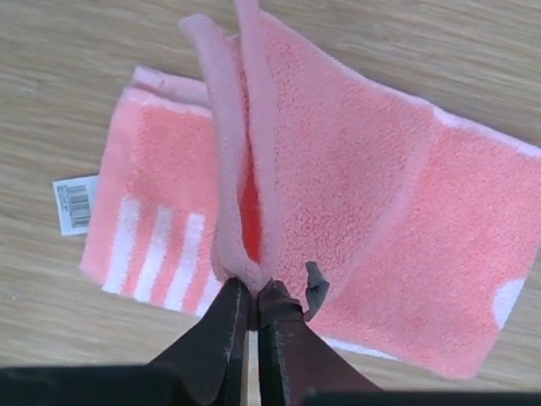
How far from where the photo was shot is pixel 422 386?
1.029 feet

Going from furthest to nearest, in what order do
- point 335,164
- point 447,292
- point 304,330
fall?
point 447,292, point 335,164, point 304,330

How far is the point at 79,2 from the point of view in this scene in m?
0.272

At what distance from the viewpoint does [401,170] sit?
0.908 ft

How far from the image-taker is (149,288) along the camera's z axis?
297 millimetres

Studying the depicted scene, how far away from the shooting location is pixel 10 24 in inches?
10.74

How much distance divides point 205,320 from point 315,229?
171mm

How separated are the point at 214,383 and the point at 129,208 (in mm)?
221

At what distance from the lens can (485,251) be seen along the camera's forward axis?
29.1 centimetres

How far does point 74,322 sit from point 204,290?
0.263ft

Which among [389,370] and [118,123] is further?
[389,370]

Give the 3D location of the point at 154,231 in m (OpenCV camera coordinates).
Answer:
(-0.064, 0.016, 0.290)

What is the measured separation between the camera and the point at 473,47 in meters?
0.280

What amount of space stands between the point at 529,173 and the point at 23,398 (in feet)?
0.981

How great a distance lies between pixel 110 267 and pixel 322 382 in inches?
9.32

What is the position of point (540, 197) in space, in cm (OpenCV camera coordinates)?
(14.9, -0.3, 29.0)

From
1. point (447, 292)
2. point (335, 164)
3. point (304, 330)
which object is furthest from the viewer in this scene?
point (447, 292)

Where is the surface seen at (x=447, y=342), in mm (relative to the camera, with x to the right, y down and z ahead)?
(103, 81, 302)

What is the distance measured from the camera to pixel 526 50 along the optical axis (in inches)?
11.04

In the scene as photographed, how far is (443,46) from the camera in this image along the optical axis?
27.9 cm

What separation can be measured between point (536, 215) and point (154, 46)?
0.743ft

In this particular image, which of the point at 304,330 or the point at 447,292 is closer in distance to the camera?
the point at 304,330
